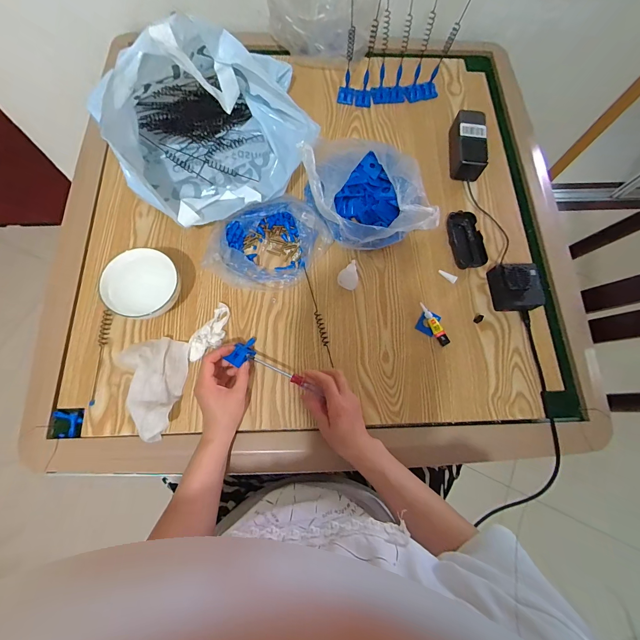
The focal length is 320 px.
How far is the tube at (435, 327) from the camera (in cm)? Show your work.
Opposite edges: (421, 303), (446, 345)
Actual size ≈ 8.4 cm
Size in the image = √((446 − 421)² + (345 − 303)²) = 49 px
Distance = focal length × actual size ÷ size in the image = 320 × 8.4 ÷ 49 = 54.9 cm
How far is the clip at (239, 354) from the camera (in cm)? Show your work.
Opposite edges: (223, 359), (255, 339)
Actual size ≈ 6.0 cm
Size in the image = √((255 − 223)² + (359 − 339)²) = 38 px
Distance = focal length × actual size ÷ size in the image = 320 × 6.0 ÷ 38 = 50.5 cm
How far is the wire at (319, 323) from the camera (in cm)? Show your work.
Opposite edges: (309, 275), (330, 366)
Actual size ≈ 15.8 cm
Size in the image = √((330 − 309)² + (366 − 275)²) = 93 px
Distance = focal length × actual size ÷ size in the image = 320 × 15.8 ÷ 93 = 54.4 cm
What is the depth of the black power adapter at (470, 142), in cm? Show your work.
Opposite edges: (467, 110), (469, 182)
Actual size ≈ 14.3 cm
Size in the image = √((469 − 467)² + (182 − 110)²) = 72 px
Distance = focal length × actual size ÷ size in the image = 320 × 14.3 ÷ 72 = 63.6 cm
